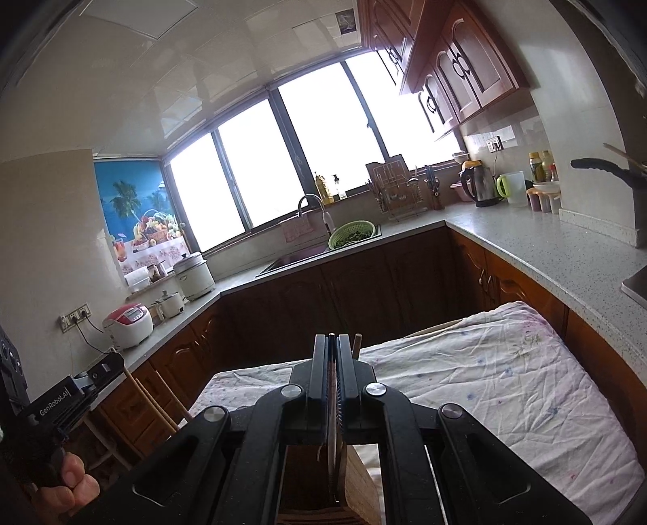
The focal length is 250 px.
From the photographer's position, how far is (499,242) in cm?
61.8

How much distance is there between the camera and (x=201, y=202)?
219.4cm

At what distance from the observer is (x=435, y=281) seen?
1.259 m

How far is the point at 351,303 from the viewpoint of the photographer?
4.641ft

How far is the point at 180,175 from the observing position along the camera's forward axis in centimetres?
212.6

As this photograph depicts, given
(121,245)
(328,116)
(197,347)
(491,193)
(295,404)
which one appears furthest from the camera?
(328,116)

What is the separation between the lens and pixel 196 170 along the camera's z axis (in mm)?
2087

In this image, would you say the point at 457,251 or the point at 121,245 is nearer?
the point at 457,251

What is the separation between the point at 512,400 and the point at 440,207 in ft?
4.732

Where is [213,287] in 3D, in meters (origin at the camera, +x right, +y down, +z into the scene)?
(-0.873, 0.075, 1.744)

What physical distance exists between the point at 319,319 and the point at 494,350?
1.200m

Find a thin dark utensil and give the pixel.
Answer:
(332, 435)

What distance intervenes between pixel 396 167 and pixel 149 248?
208.9 centimetres

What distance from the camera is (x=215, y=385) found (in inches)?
22.24

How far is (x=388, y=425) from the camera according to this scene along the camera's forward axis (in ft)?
0.198

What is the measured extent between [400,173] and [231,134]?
5.224 feet

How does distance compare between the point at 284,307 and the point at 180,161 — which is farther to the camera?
the point at 180,161

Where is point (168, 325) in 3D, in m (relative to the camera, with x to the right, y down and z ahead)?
(-0.915, 0.277, 1.196)
